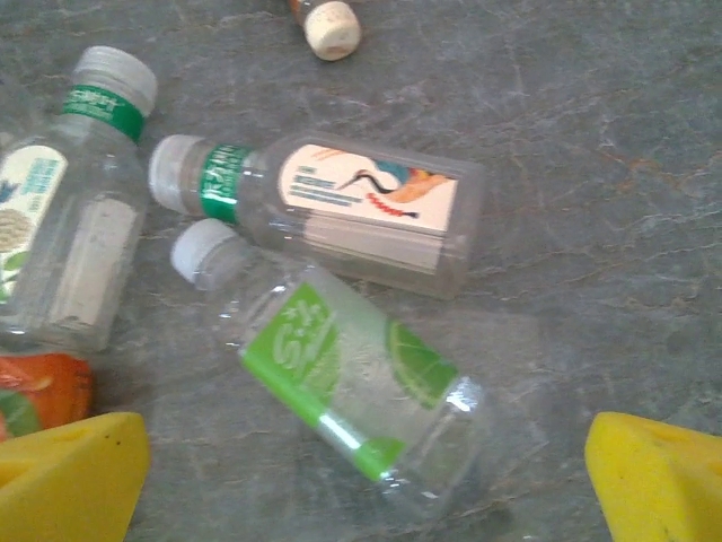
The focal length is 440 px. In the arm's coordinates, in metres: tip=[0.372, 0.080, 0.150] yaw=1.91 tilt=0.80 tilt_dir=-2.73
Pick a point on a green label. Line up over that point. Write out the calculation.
Green label: pixel (350, 379)
Where the gripper would land: (381, 428)
Error right in the picture ~ -0.012 m
Error up in the picture ~ 0.018 m
Picture right, in the arm's axes = (cos(yaw), sin(yaw)) = (cos(1.91), sin(1.91)) = (-0.333, 0.943)
Picture up, in the arm's axes = (-sin(yaw), cos(yaw)) = (-0.943, -0.333)
Move = error right * picture right + error up * picture up = -0.012 * (-0.333, 0.943) + 0.018 * (-0.943, -0.333) = (-0.013, -0.017) m
New position = tip + move = (0.372, 0.080) + (-0.013, -0.017) = (0.359, 0.063) m
Length of the move = sqrt((-0.013)**2 + (-0.017)**2) = 0.021 m
Lined up already (within 0.02 m)? 0.021 >= 0.02, so no
